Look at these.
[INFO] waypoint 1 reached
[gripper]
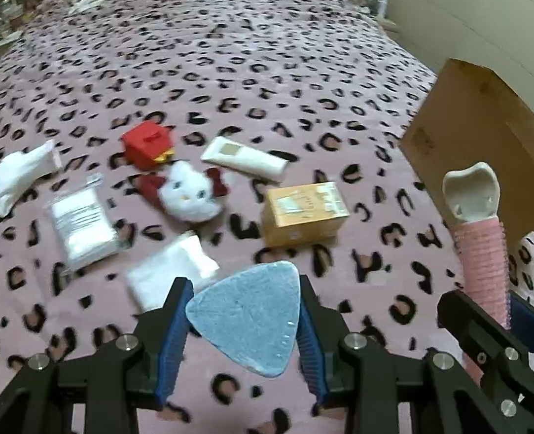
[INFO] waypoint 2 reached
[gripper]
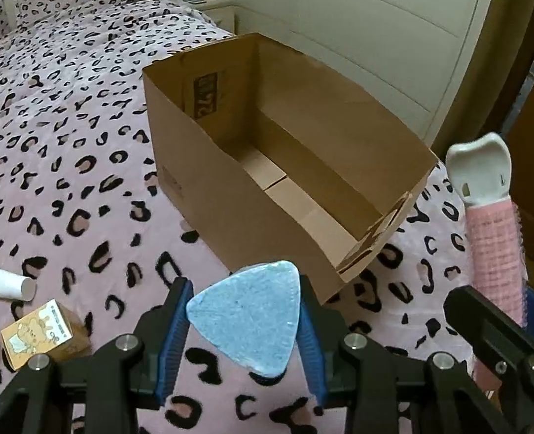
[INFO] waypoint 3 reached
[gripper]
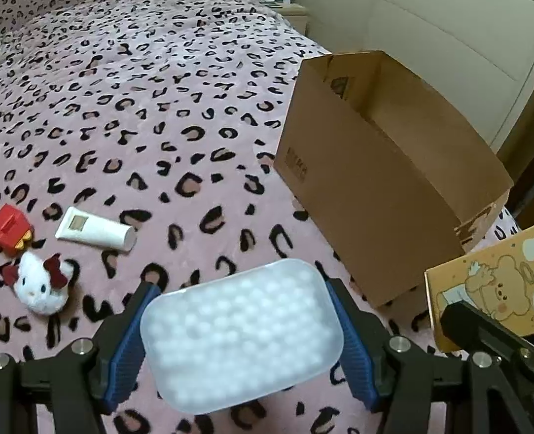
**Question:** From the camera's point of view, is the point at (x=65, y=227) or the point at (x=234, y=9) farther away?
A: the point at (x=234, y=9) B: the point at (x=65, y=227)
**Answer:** A

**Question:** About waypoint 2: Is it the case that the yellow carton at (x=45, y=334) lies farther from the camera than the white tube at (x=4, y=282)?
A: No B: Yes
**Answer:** A

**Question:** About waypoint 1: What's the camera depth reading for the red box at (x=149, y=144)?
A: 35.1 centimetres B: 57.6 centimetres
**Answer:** A

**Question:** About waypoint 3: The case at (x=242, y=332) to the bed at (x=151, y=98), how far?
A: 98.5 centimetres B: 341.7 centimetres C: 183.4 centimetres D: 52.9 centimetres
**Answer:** D

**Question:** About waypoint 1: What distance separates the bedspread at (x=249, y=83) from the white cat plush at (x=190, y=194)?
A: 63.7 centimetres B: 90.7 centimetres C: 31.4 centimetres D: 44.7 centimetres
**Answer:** C

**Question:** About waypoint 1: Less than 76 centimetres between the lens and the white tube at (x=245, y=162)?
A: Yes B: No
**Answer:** A

